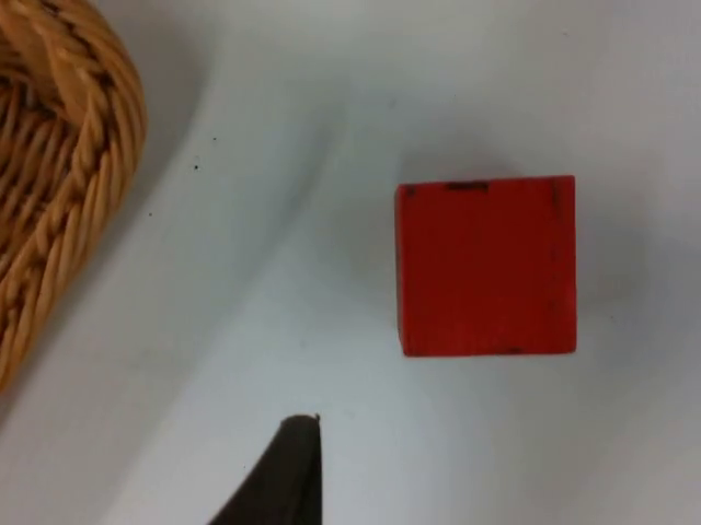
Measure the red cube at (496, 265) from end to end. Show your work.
True size ~ 5.0 cm
Opposite edges: (397, 268), (575, 264)
Apparent size = sqrt((575 - 397)**2 + (268 - 264)**2) = 178 px
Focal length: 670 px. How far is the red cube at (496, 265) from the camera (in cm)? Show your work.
Depth = focal length * true size / apparent size = 670 * 5.0 / 178 = 18.8 cm
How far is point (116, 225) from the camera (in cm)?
24.4
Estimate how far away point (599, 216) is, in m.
0.24
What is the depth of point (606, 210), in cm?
23.6
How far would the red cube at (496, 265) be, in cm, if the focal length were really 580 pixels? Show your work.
Depth = focal length * true size / apparent size = 580 * 5.0 / 178 = 16.3 cm
